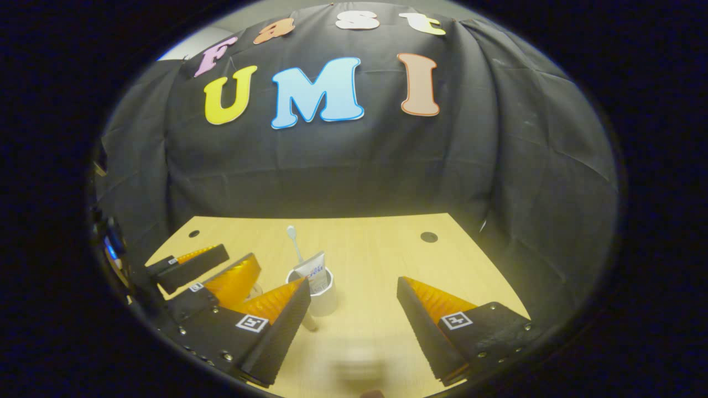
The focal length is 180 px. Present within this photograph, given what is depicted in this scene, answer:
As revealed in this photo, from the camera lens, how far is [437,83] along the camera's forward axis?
47.4 cm

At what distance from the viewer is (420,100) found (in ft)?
1.68

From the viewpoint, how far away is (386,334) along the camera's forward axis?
0.22m

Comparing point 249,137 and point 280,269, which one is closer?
point 280,269

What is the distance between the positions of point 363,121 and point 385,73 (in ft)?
0.80

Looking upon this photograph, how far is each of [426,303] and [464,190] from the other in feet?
2.27

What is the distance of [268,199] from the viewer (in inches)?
27.24

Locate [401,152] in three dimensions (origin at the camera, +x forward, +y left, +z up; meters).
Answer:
(0.607, -0.168, 0.209)

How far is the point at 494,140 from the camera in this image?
1.645 feet

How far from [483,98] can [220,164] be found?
3.788ft

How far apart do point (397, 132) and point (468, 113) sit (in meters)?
0.32

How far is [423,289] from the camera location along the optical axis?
0.11 metres

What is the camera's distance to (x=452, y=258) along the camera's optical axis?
0.39m

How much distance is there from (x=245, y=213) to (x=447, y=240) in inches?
32.27

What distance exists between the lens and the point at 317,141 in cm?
59.6

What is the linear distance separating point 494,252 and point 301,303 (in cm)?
77.2

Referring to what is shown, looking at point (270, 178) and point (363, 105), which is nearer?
point (363, 105)

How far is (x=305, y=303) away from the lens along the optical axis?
121mm

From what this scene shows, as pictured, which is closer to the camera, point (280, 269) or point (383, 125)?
point (280, 269)

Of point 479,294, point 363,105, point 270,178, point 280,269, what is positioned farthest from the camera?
point 270,178

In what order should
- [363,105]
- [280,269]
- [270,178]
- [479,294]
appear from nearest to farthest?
[479,294] < [280,269] < [363,105] < [270,178]

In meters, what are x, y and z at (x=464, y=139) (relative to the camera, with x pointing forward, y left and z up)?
(0.548, -0.422, 0.280)

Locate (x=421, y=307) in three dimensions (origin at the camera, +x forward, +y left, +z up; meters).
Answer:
(0.089, -0.042, -0.074)
